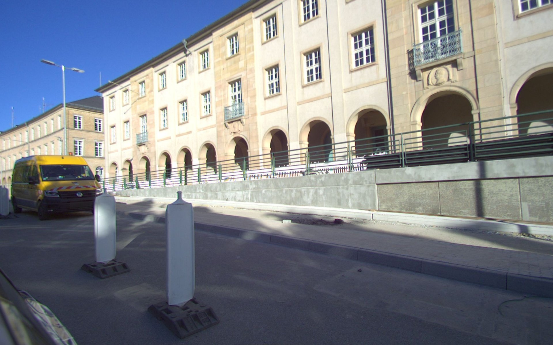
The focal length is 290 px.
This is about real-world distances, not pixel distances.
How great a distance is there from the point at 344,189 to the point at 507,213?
16.4 feet

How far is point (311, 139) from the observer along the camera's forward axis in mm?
21564

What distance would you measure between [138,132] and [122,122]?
13.4ft

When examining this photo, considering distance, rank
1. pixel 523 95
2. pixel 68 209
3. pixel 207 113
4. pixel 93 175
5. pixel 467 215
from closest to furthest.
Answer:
pixel 467 215 < pixel 68 209 < pixel 93 175 < pixel 523 95 < pixel 207 113

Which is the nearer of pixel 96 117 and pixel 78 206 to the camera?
pixel 78 206

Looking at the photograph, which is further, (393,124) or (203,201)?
(203,201)

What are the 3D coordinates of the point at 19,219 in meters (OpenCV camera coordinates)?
(-9.95, 1.83, 11.30)

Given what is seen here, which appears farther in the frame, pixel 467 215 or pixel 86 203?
pixel 86 203

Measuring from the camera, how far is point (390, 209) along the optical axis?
33.5ft

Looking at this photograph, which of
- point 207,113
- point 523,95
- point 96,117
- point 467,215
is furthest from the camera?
point 96,117

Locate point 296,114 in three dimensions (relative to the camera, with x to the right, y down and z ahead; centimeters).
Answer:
(159, -368, 1897)

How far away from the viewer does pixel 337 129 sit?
17080 millimetres

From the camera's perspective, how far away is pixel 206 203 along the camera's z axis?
16021mm

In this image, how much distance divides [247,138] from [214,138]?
3.88 metres

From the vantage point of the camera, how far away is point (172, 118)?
28.0 metres

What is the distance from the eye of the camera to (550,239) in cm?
684

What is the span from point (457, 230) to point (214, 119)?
19.9m

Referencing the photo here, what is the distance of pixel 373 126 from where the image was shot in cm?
1892

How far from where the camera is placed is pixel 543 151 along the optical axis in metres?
7.78

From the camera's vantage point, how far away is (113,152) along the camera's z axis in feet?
115

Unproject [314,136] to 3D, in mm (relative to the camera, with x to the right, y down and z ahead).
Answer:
(3144, -2529, 21413)

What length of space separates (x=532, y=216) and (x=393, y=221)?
11.5 ft

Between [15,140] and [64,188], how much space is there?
62827 millimetres
